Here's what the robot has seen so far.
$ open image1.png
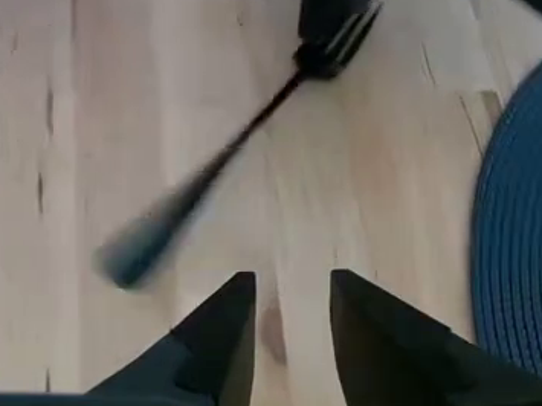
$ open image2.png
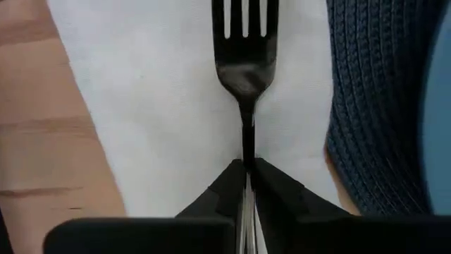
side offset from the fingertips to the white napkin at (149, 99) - Left: 53mm.
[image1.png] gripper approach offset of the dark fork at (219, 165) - 131mm.
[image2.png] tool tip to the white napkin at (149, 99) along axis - 26mm.
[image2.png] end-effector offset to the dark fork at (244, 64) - Left: 2mm, up: 48mm and forward: 9mm.
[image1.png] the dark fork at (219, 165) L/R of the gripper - Left.
